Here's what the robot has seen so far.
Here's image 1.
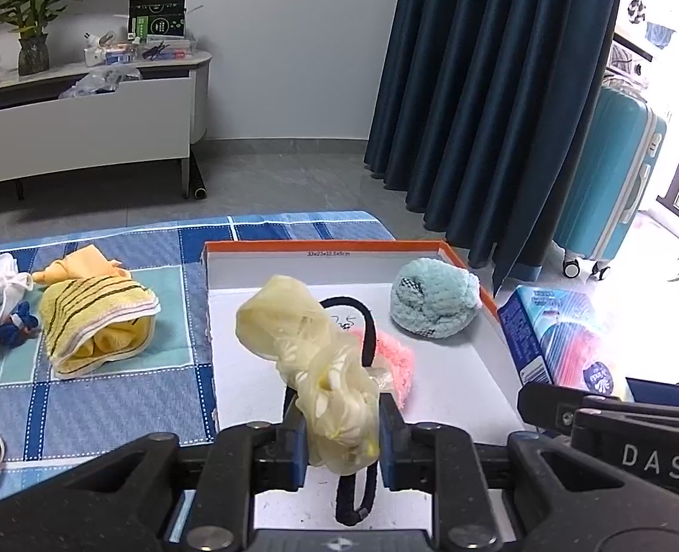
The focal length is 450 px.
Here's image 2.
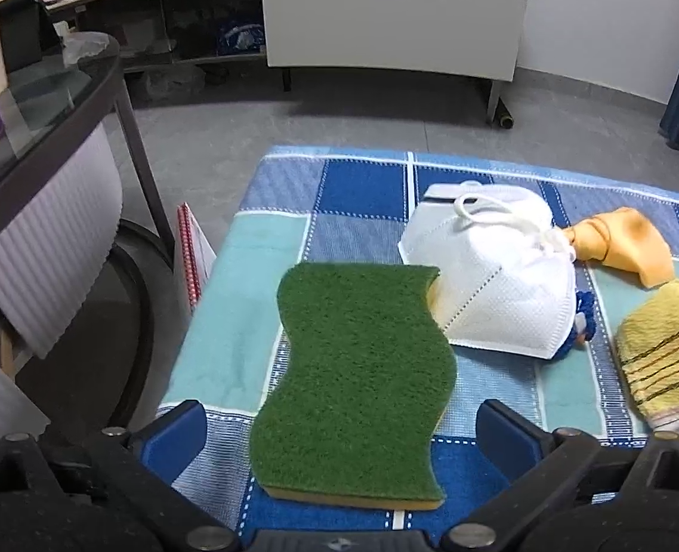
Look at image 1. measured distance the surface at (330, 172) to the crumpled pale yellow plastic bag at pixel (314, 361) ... 1.541m.
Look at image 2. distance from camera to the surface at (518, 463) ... 0.102m.
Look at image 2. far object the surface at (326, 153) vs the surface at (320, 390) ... The surface at (326, 153).
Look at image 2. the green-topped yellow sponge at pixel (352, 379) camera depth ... 0.155m.
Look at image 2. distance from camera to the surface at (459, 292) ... 0.189m.
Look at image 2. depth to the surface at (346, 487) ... 0.130m.
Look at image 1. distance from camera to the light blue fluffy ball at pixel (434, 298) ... 0.339m.
